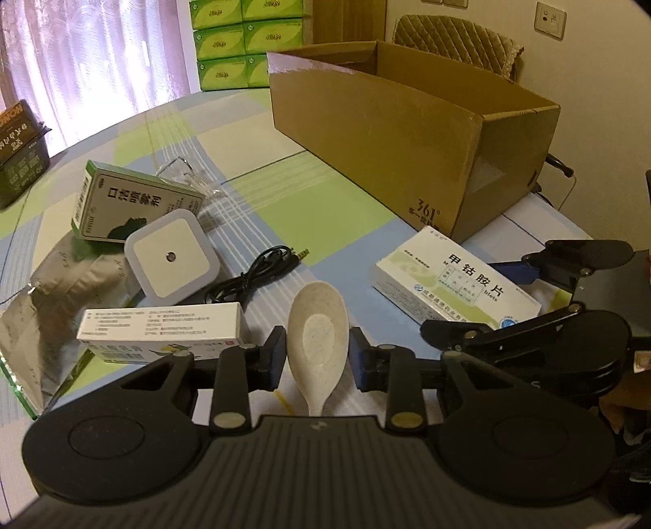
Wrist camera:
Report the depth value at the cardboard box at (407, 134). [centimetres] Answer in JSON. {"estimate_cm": 22.7}
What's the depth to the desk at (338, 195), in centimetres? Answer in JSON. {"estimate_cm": 32.1}
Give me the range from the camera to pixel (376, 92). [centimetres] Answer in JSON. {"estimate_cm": 22.9}
